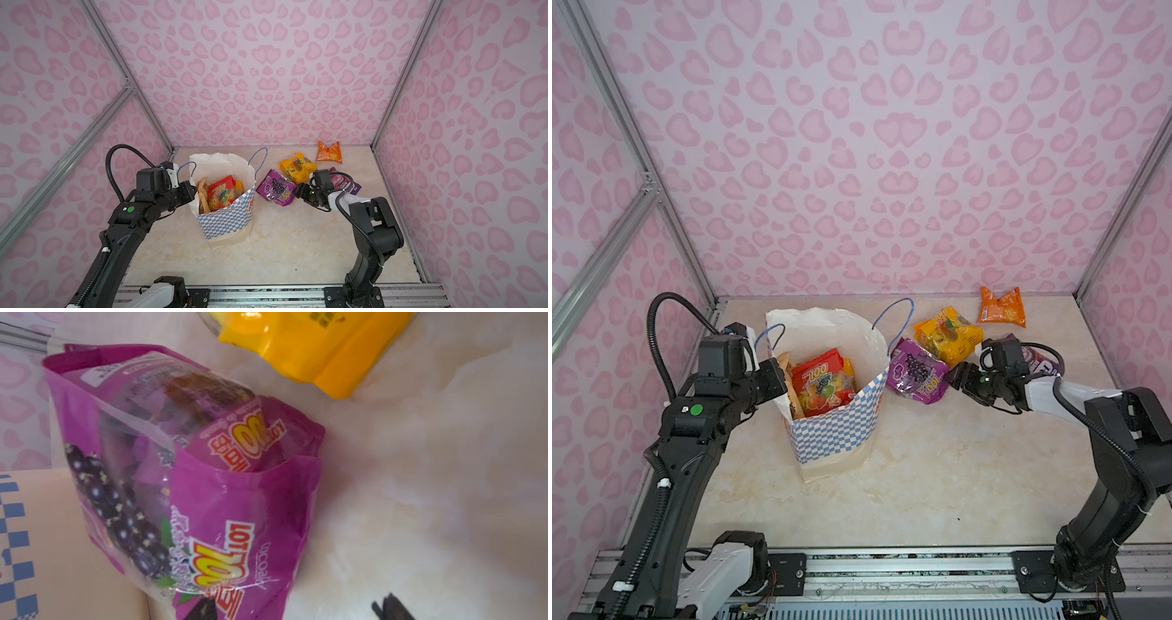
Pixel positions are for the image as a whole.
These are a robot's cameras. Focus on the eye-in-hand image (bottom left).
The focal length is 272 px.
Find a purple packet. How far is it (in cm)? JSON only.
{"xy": [204, 484], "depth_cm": 10.5}
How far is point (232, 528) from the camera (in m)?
0.112
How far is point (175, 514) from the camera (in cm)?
11.7
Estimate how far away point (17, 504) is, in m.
0.216
